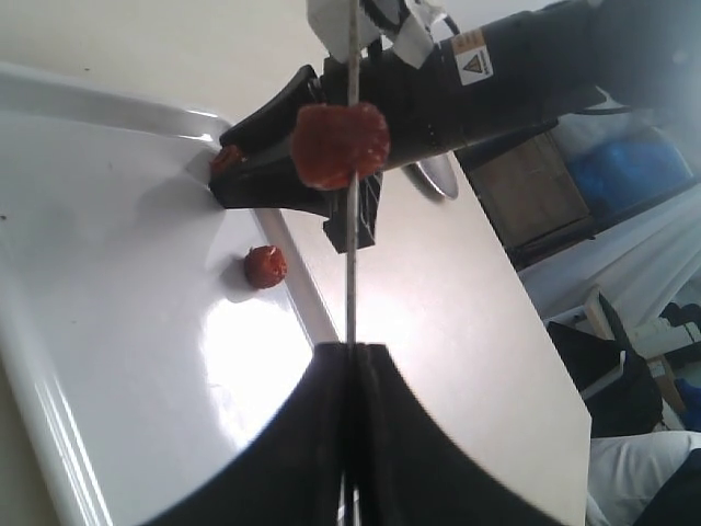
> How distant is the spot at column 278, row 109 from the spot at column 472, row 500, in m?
It comes to 0.258 metres.
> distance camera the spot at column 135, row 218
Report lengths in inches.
I'd estimate 10.3 inches.
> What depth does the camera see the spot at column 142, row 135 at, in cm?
I'd estimate 29.4 centimetres.
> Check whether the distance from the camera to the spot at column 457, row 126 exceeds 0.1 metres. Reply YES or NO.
YES
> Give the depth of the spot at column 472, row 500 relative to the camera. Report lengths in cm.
Close to 6.4 centimetres.
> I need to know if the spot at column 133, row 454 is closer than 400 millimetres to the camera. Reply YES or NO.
YES
